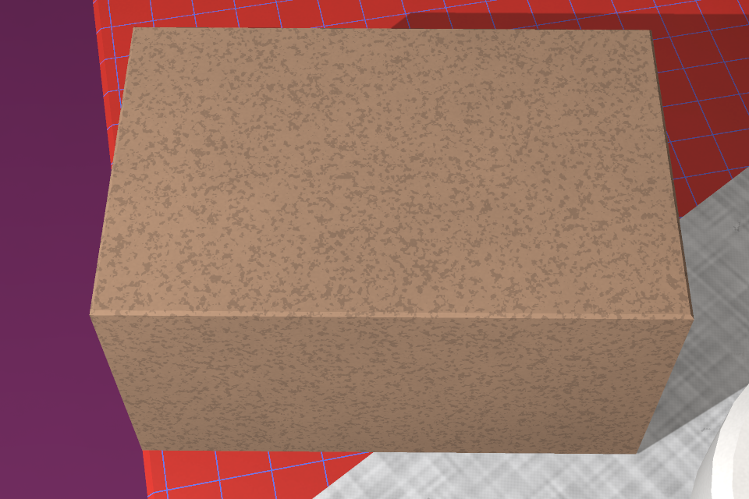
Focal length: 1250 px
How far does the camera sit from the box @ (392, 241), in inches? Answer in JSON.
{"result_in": 11.3}

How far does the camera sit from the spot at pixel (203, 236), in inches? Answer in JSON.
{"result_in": 11.3}

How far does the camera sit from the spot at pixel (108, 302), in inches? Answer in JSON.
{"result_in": 10.9}

